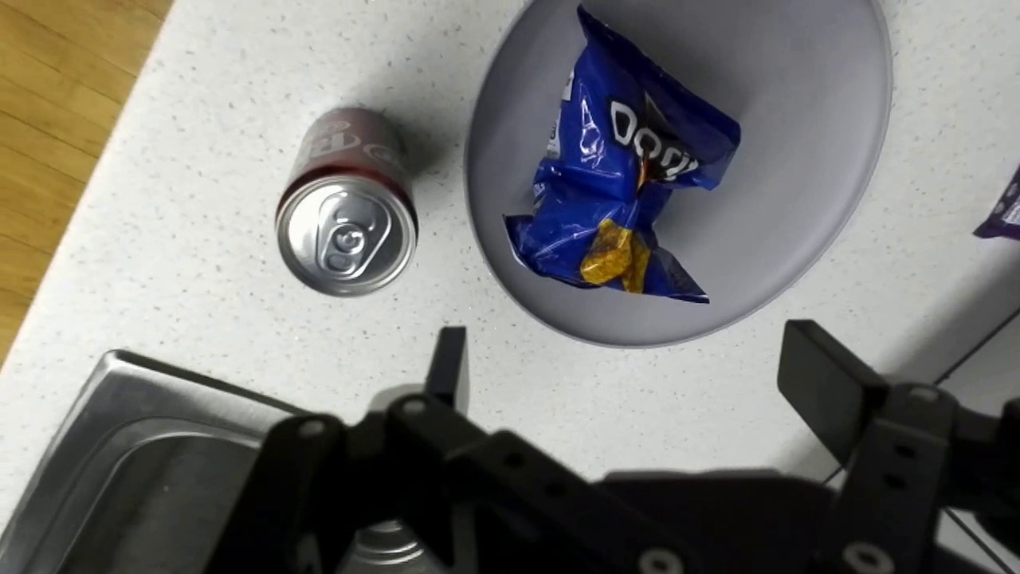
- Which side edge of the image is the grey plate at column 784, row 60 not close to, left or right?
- left
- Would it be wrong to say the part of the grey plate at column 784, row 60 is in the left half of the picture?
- yes
